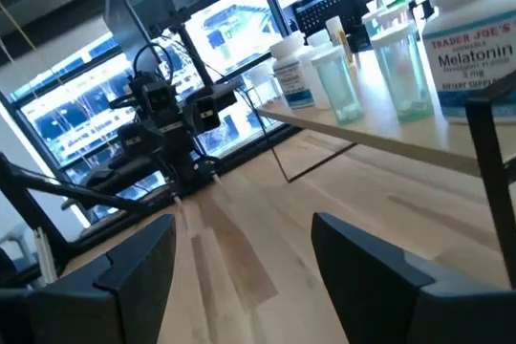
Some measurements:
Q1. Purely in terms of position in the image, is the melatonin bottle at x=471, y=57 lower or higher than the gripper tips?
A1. higher

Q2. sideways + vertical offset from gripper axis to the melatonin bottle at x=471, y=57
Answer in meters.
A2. right by 0.116 m, then up by 0.056 m

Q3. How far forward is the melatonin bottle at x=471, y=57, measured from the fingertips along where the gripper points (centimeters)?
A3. 6.9 cm

